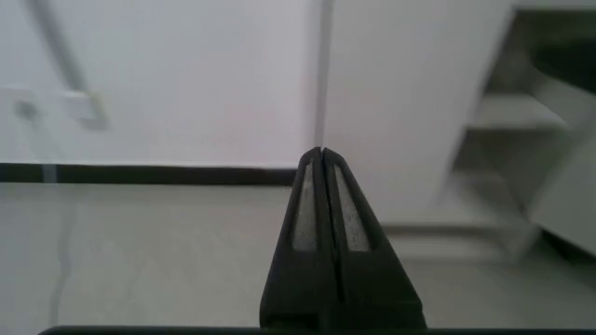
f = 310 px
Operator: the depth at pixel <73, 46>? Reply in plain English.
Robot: The camera sees pixel <73, 46> at a depth of 0.628m.
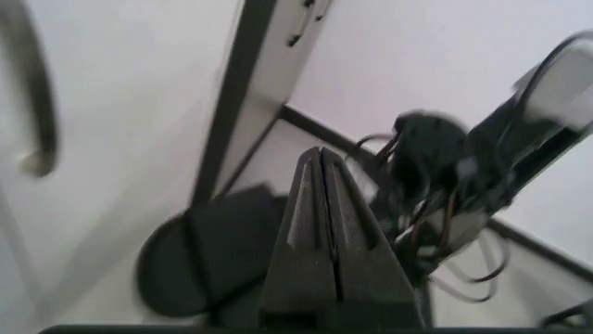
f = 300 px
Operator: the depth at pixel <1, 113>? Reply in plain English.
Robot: The camera sees pixel <1, 113> at a depth of 0.142m.
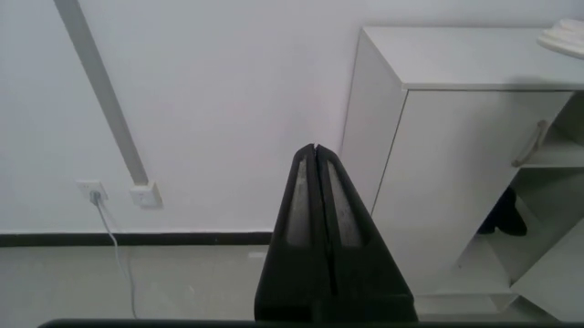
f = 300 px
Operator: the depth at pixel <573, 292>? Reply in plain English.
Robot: The camera sees pixel <573, 292> at a depth of 0.680m.
